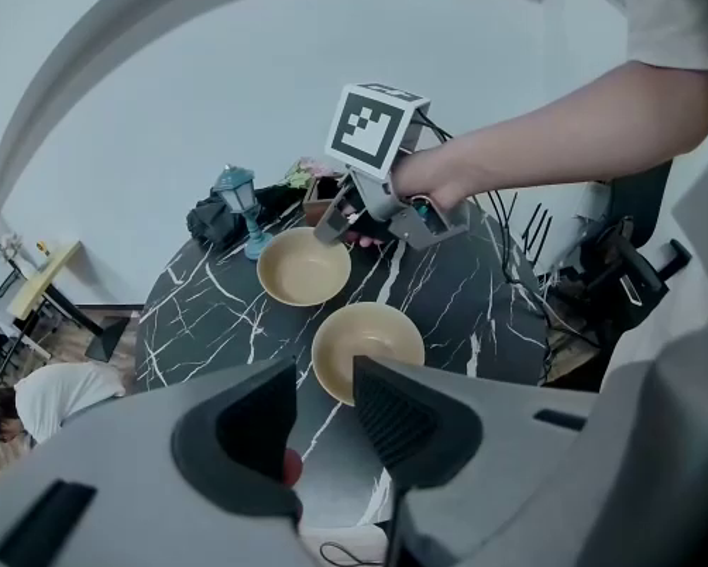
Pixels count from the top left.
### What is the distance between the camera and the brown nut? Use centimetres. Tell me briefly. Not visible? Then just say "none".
none

